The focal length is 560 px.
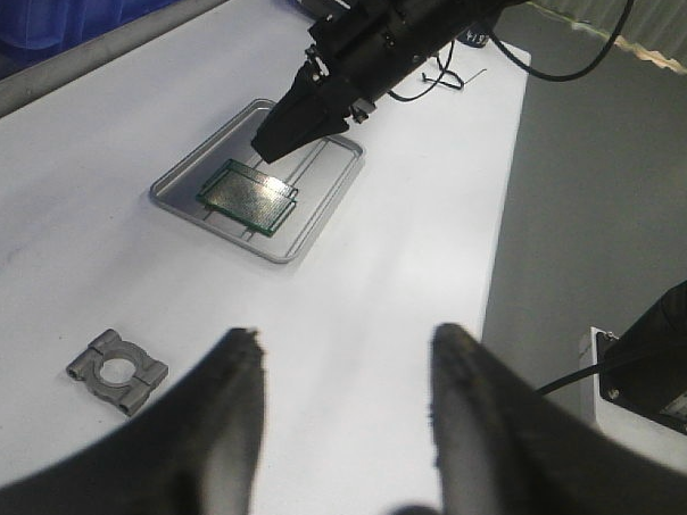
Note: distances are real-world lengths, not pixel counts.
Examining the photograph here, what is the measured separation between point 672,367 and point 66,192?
0.524 m

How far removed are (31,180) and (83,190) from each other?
41 millimetres

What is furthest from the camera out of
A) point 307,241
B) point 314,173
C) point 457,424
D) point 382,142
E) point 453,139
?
point 453,139

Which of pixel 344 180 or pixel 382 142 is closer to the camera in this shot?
pixel 344 180

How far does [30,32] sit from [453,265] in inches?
18.18

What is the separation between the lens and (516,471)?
2.93 inches

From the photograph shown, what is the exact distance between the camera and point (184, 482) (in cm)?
7.0

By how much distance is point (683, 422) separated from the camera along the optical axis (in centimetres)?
49.5

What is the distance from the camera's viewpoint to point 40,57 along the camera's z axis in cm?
54.5

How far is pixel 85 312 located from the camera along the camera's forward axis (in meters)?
0.404

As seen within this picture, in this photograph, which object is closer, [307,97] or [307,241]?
[307,97]

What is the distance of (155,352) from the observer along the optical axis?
39.9 centimetres

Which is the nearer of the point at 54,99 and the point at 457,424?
the point at 457,424

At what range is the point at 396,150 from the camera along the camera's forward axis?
69.1cm

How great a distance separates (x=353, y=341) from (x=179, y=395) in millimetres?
373

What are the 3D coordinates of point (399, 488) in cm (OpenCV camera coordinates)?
(3.8, 15.6, 38.6)

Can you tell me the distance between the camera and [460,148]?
29.30 inches

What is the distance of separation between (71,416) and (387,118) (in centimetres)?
53.3

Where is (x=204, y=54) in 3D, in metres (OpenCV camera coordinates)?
(-0.179, -0.262, 0.709)

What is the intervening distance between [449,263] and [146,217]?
0.295 m

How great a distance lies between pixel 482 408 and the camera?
0.088 meters

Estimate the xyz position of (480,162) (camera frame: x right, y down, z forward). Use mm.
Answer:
(181, -126, 734)

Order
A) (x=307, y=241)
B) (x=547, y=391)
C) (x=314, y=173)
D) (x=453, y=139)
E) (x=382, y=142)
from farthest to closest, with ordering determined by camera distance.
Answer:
(x=453, y=139)
(x=382, y=142)
(x=314, y=173)
(x=307, y=241)
(x=547, y=391)
